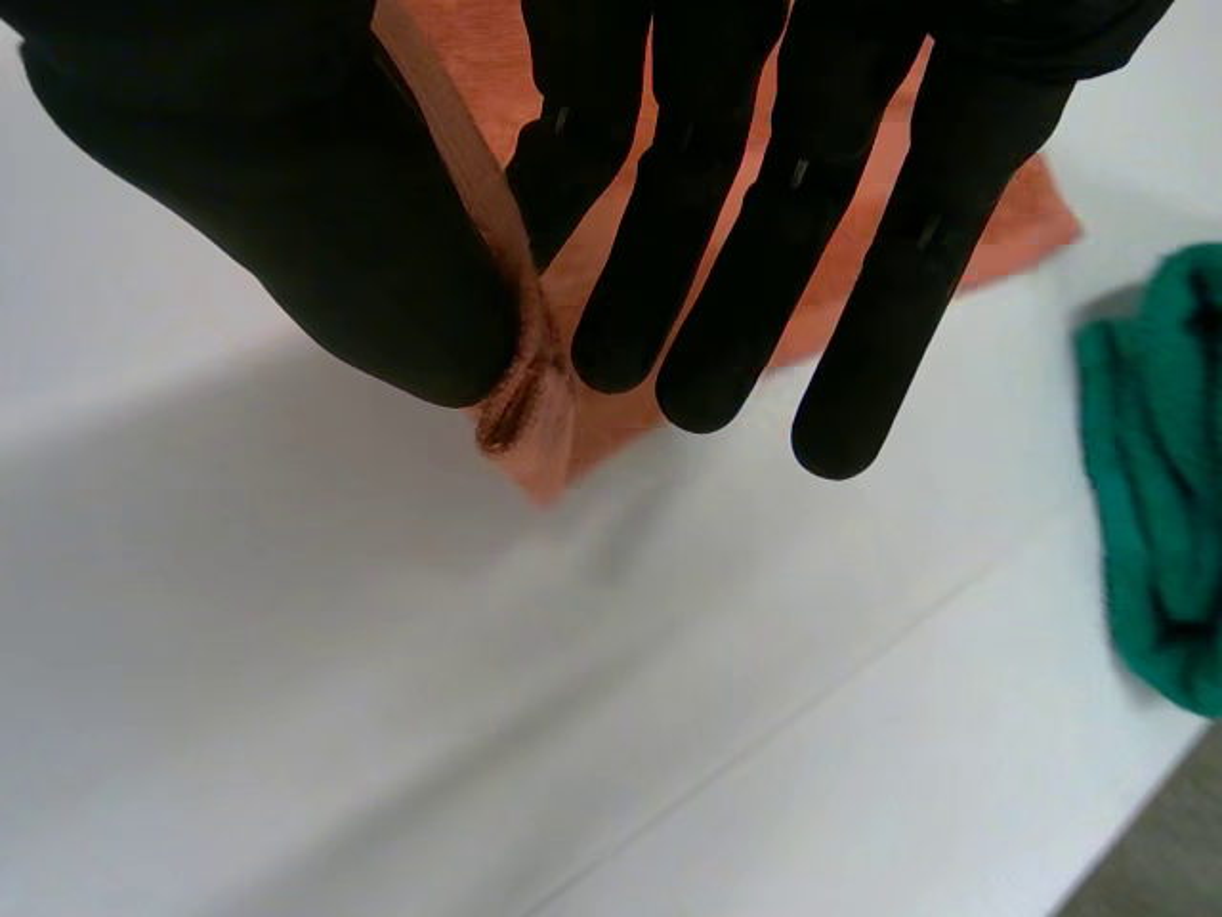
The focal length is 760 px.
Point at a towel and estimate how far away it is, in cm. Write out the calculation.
Position in the image: (1148, 367)
Edges: (1148, 287), (1148, 682)
Size in the image = 682 - 287 = 395 px
Physical size ≈ 16.8 cm
Distance from the camera = focal length × physical size / size in the image = 760 × 16.8 / 395 = 32.3 cm
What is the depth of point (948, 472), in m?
0.306
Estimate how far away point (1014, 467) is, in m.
0.318
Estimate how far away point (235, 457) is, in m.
0.232
